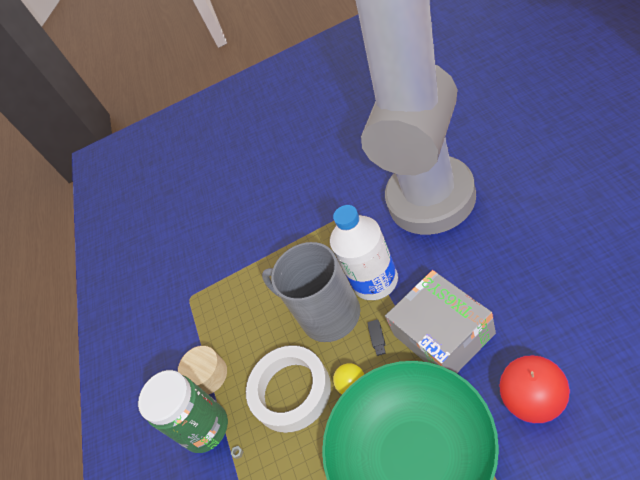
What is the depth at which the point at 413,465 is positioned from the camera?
67.6 cm

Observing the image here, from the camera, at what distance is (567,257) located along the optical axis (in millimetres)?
774

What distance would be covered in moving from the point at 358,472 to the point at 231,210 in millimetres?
507

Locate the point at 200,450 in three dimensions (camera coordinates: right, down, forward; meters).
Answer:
(-0.152, 0.268, 0.758)

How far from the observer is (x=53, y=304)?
89.96 inches

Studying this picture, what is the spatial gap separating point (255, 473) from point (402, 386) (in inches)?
8.30

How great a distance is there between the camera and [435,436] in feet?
2.254

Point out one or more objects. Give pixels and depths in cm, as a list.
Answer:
- box (441, 323): 71.2 cm
- bottle (363, 254): 74.6 cm

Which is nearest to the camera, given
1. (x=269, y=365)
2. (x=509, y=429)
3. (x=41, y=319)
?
(x=509, y=429)

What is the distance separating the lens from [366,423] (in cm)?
71.3

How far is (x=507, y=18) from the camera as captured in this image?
1096 mm

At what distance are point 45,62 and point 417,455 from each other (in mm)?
2341

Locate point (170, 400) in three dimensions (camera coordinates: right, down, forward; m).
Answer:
(-0.174, 0.187, 0.694)

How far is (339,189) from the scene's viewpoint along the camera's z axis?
97.4 centimetres

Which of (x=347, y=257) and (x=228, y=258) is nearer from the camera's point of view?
(x=347, y=257)

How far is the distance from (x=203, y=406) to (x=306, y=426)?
0.131m

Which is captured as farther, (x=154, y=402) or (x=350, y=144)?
(x=350, y=144)

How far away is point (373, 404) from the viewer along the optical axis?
71.9 cm
